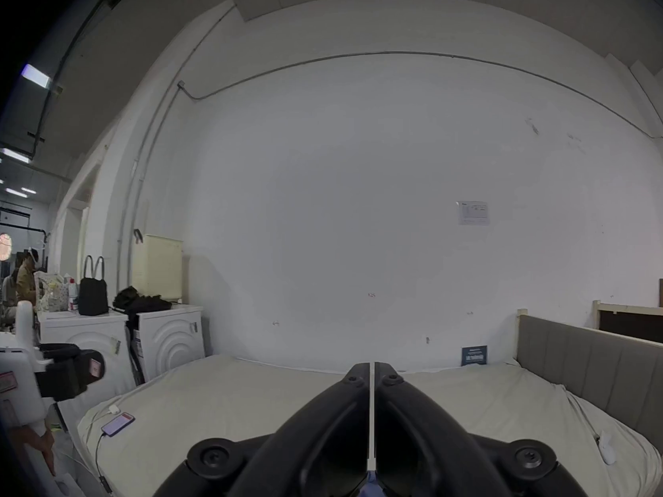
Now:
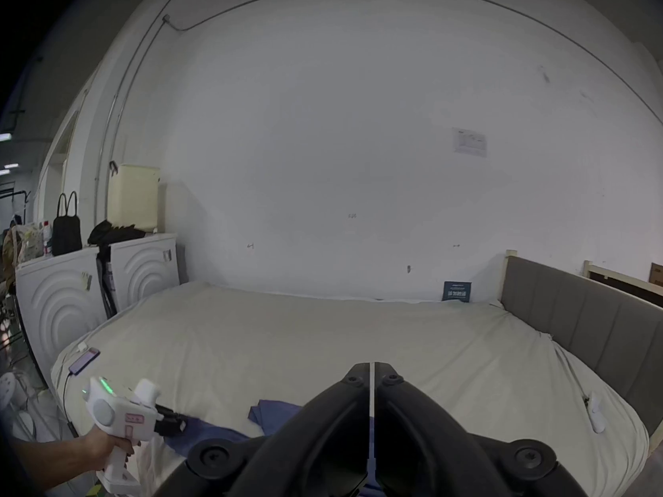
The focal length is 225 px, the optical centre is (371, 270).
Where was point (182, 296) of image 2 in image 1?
[210, 367]
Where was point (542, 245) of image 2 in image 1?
[550, 297]
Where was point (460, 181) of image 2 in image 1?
[468, 252]
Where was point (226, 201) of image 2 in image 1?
[250, 280]
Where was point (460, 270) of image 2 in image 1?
[475, 335]
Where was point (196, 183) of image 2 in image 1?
[219, 260]
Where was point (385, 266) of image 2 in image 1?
[405, 339]
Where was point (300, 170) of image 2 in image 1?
[320, 253]
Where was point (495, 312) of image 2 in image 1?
[512, 371]
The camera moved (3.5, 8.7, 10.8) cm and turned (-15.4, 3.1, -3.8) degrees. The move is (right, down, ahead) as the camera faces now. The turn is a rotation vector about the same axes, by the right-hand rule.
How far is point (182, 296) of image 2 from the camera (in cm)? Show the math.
In image 1: (210, 367)
Lens distortion: too large to triangulate
Estimated depth ≈ 95.9 cm
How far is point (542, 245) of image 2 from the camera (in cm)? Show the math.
In image 1: (550, 297)
Lens distortion: too large to triangulate
Estimated depth ≈ 123.6 cm
